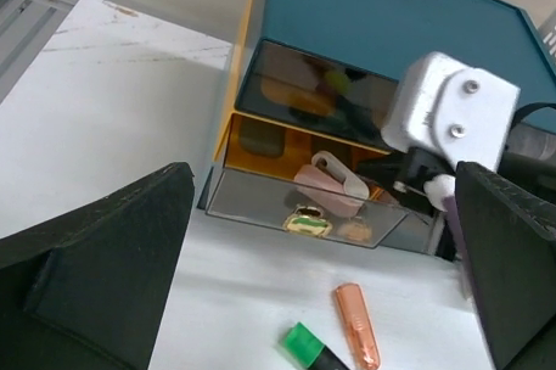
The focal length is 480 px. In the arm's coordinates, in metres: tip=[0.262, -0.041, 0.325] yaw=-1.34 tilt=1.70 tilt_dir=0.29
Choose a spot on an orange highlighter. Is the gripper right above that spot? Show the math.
Orange highlighter: pixel (357, 328)
Spot straight below the gripper: below the picture
Gap right in the picture ≈ 0.159 m
Gap up in the picture ≈ 0.103 m
Picture right, in the arm's axes = (cos(yaw), sin(yaw)) = (cos(-1.34), sin(-1.34)) = (0.229, -0.973)
Picture up, in the arm's axes = (-sin(yaw), cos(yaw)) = (0.973, 0.229)
Move = gap right × picture right + gap up × picture up = 0.159 × (0.229, -0.973) + 0.103 × (0.973, 0.229) = (0.137, -0.131) m
Target = tip + move = (0.262, -0.041) + (0.137, -0.131) = (0.399, -0.172) m
Length of the move = √(0.137² + (-0.131)²) = 0.190 m
Lined up (within 0.02 m)? 0.190 ≥ 0.02, so no
